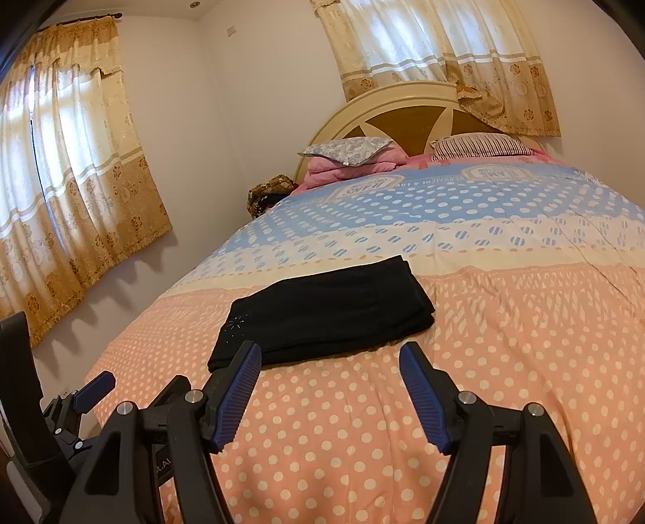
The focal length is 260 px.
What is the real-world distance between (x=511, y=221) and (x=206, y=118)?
2.193 meters

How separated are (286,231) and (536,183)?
2.862ft

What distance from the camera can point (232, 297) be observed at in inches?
20.28

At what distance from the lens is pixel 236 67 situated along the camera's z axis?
65.83 inches

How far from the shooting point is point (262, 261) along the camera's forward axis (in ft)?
2.097

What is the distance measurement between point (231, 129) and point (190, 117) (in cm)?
45.5

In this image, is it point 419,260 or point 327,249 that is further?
point 327,249

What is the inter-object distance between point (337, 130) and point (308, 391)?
1.796m

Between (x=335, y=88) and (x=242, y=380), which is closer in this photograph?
(x=242, y=380)

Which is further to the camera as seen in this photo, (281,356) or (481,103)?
(481,103)

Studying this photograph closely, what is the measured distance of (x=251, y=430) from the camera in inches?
8.67

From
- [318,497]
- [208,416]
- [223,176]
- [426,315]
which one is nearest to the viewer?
[208,416]

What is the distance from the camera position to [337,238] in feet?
1.998

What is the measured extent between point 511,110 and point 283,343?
73.62 inches

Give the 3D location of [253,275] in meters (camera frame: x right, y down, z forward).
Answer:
(-0.158, 0.031, 0.574)

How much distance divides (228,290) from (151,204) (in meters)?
1.187

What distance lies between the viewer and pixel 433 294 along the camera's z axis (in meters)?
0.328

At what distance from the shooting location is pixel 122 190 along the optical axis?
109.0 centimetres

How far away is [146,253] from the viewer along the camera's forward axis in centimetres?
130.2

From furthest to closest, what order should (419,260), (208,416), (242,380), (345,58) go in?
1. (345,58)
2. (419,260)
3. (242,380)
4. (208,416)

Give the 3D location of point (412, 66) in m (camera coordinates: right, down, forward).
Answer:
(0.596, -1.348, 1.291)

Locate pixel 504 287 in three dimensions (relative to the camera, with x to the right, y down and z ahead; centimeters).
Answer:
(24.3, 3.1, 27.9)

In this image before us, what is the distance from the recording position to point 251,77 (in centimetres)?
168.8
